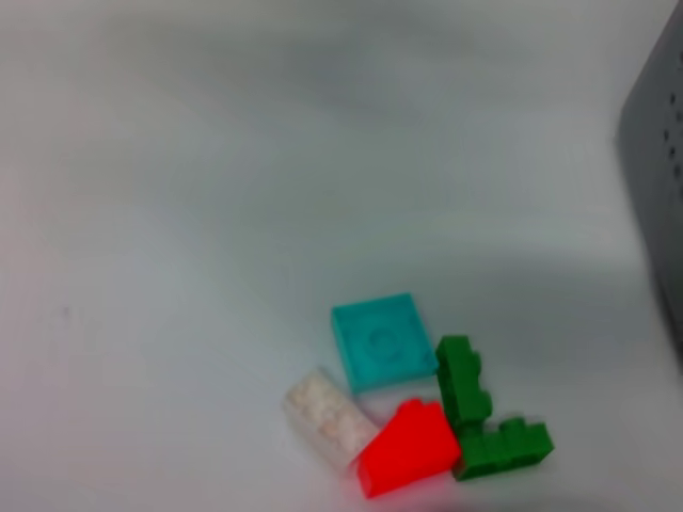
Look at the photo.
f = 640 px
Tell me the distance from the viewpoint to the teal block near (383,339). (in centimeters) Roughly 23.1 centimeters
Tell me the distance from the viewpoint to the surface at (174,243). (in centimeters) Roughly 25.7 centimeters
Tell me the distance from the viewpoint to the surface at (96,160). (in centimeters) Roughly 27.7 centimeters
